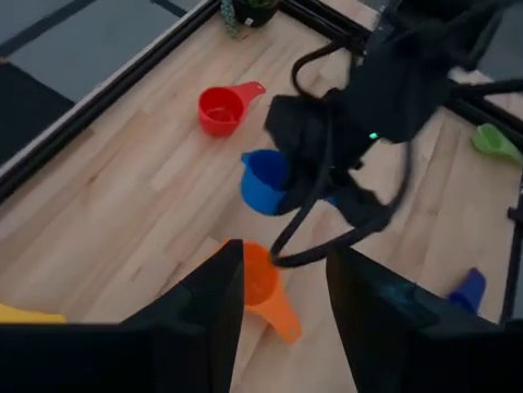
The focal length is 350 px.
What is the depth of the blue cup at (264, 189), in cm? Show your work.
Actual span: about 7.7 cm
Opposite edges: (264, 150), (264, 214)
Apparent span = 214 - 150 = 64 px
Distance = focal length * actual span / apparent span = 350 * 7.7 / 64 = 42.1 cm
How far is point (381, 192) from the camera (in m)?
0.629
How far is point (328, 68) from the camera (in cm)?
74.2
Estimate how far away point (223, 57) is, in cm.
68.5
